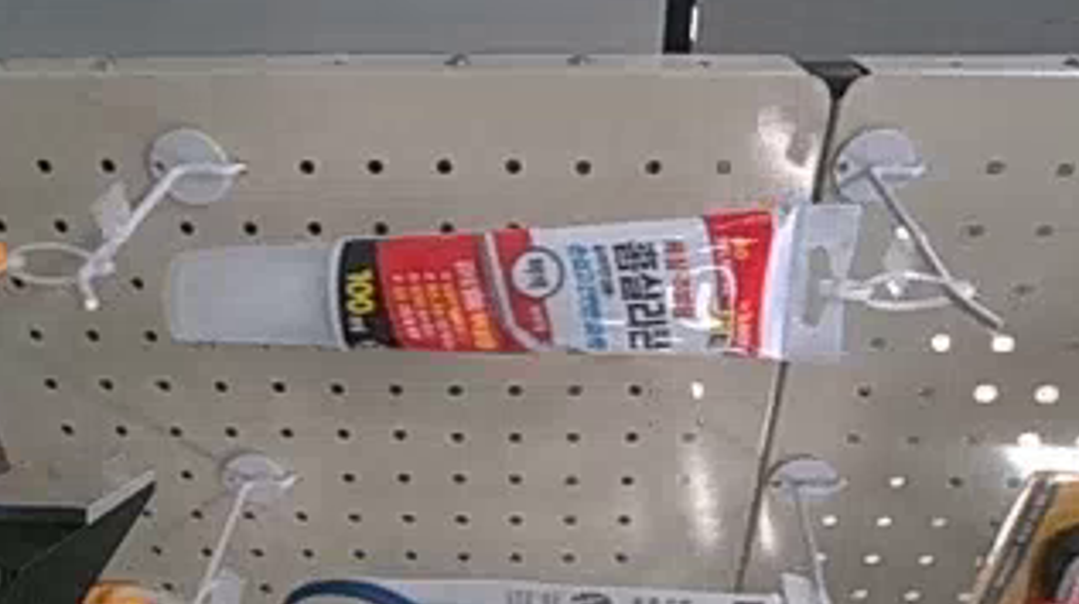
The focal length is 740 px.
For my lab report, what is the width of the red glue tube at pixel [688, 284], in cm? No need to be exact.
about 4 centimetres
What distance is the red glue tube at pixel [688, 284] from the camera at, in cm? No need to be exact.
about 22 centimetres
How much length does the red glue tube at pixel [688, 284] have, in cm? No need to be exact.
about 20 centimetres
